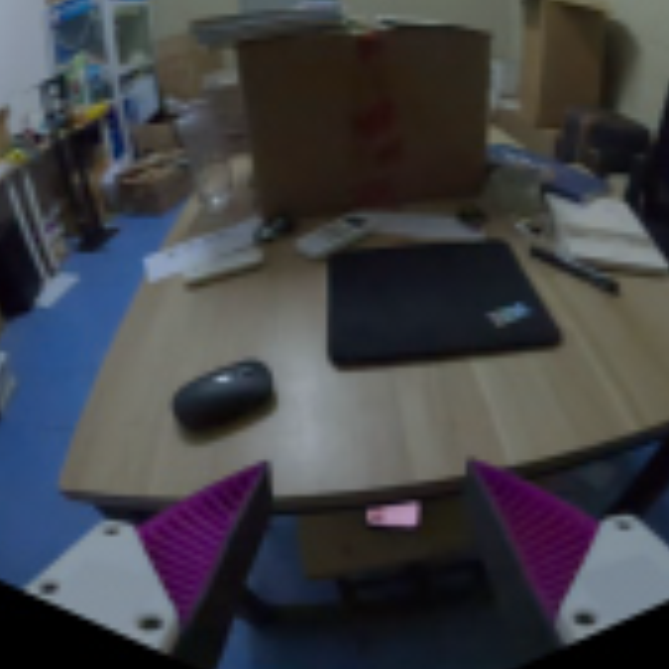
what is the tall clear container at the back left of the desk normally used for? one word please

drinking

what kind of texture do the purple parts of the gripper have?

ridged, with parallel lines

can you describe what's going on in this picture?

a gripper with two purple-lined jaws is facing a wooden desk in a cluttered room with a blue floor. on the desk there's a computer mouse, a flat black rectangular item, a pen, some papers and a clear glass, with a big cardboard box at the back. more boxes and shelves are visible in the background.

how far away is the dark computer mouse near x=225, y=393 from the camera in this shot
Give it in m. Round it. Leave out the unit.

0.39

Give the depth of the wooden table near x=398, y=408 relative to the camera. Give it in m. Round it. Leave out the unit.

0.39

In this picture, how far from the camera is the black mouse mat near x=438, y=299? Give it in m. Round it. Leave out the unit.

0.50

